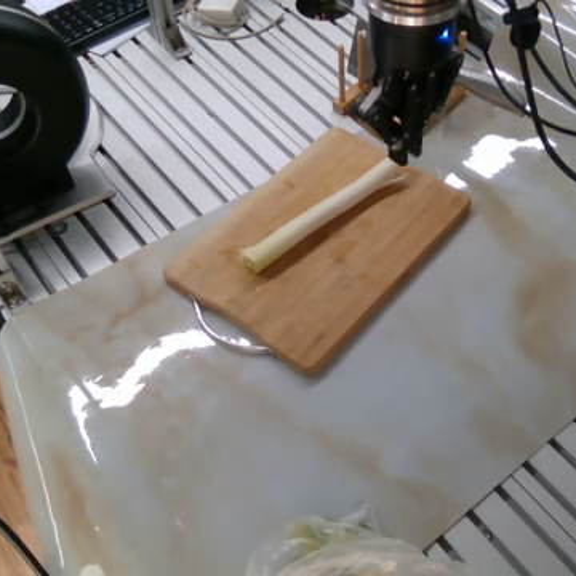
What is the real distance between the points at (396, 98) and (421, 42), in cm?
6.7
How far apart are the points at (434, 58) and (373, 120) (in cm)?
7.5
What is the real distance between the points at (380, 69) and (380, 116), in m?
0.040
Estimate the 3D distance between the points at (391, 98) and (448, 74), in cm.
7.8
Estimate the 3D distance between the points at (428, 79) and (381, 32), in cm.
7.5
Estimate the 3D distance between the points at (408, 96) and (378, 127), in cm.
3.8
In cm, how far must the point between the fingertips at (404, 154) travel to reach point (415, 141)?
2.1
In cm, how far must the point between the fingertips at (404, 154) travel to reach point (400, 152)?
2.2
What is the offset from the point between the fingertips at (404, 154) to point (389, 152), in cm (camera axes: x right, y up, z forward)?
-1.5, -0.1, -1.6
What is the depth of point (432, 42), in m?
0.613
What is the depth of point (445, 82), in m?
0.708
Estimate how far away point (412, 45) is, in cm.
61.1
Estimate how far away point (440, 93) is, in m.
0.713
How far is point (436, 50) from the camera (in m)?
0.621
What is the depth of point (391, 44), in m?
0.616
